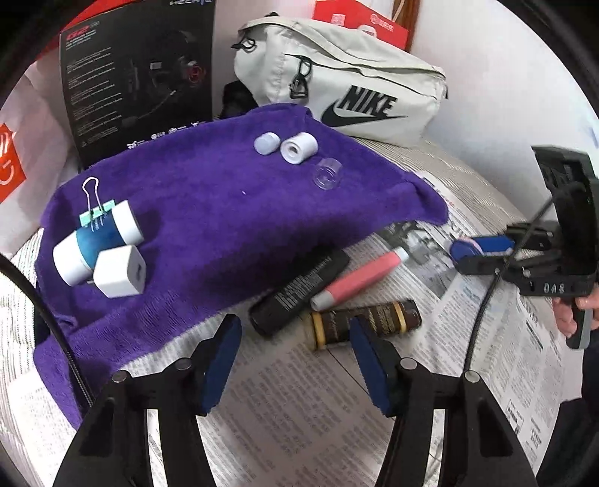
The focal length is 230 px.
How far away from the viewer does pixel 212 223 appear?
0.561 feet

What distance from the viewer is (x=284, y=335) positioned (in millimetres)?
131

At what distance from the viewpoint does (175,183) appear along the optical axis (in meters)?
0.199

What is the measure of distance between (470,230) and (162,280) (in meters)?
0.318

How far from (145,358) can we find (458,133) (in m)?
0.762

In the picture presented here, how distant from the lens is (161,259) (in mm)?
146

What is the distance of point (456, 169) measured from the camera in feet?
1.138

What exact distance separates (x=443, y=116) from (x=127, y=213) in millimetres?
717

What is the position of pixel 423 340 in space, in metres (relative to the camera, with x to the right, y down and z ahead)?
(0.089, 0.056, 0.135)

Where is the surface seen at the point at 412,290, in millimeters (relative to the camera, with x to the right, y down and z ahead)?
(90, 23, 161)

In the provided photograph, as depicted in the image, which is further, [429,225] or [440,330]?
[429,225]

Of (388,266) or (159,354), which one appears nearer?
(159,354)

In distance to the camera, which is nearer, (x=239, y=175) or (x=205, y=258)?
(x=205, y=258)

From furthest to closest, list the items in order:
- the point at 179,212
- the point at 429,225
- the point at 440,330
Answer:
the point at 429,225
the point at 179,212
the point at 440,330

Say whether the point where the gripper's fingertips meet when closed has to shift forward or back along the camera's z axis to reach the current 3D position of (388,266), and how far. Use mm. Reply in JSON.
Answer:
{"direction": "forward", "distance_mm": 22}

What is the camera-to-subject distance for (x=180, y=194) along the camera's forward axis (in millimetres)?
189

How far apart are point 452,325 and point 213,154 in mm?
293

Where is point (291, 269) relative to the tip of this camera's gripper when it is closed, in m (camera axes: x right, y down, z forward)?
(-0.003, -0.029, 0.014)

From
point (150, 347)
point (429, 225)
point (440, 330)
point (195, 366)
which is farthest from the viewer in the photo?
point (429, 225)

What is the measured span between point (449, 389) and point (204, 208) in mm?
202

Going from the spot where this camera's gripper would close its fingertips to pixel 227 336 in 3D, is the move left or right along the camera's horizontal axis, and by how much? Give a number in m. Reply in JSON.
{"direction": "left", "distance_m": 0.030}

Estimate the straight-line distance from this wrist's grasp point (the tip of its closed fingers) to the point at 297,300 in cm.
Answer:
1.2

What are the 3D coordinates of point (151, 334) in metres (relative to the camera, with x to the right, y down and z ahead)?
(-0.078, 0.040, 0.102)

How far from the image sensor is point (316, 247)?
0.493 feet

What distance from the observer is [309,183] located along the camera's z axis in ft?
0.713

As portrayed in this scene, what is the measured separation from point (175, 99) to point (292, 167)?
0.653 feet

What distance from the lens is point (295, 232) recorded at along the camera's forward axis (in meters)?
0.130
